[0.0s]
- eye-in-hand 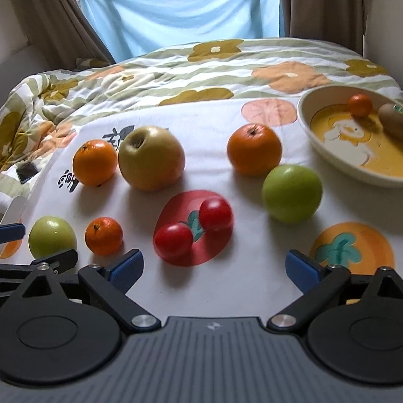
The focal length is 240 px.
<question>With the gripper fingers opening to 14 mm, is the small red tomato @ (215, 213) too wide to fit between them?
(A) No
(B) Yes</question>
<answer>B</answer>
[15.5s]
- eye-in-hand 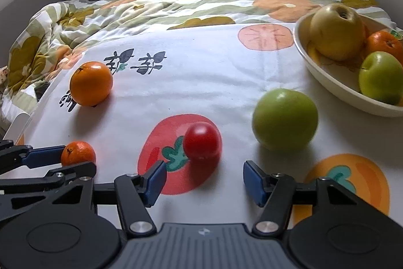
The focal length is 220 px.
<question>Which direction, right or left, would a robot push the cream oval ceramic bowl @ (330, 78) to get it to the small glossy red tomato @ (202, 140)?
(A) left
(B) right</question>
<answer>A</answer>
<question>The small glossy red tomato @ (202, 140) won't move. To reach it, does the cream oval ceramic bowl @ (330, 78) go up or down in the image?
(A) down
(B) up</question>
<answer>A</answer>
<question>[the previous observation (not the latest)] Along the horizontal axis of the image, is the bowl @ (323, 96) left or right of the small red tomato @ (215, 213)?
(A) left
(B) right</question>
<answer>B</answer>
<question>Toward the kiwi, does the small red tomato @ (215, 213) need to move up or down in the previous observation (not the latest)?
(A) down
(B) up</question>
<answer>B</answer>
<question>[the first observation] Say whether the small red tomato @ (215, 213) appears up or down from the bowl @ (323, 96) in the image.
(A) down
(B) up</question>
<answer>A</answer>
